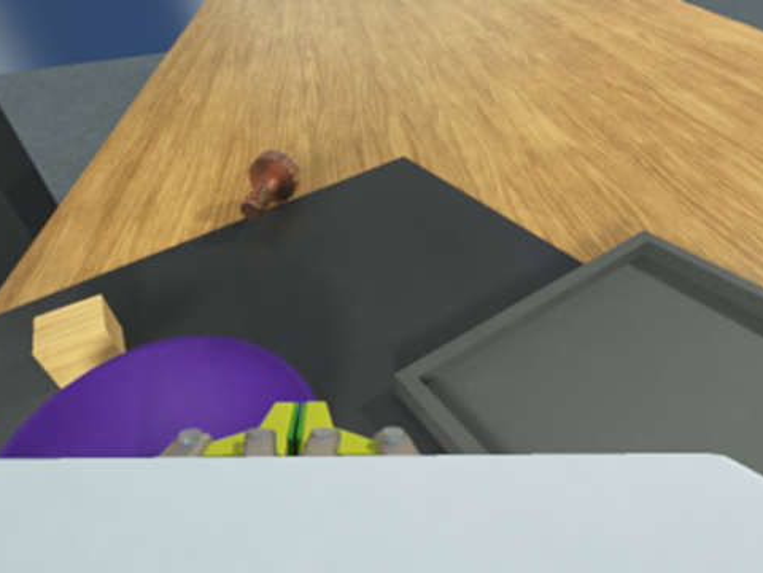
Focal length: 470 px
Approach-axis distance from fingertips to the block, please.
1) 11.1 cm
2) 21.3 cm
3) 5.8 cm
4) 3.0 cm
1) 11.1 cm
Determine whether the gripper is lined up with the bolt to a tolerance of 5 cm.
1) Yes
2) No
2) No
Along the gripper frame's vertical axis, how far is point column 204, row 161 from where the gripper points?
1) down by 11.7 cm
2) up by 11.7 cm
2) up by 11.7 cm
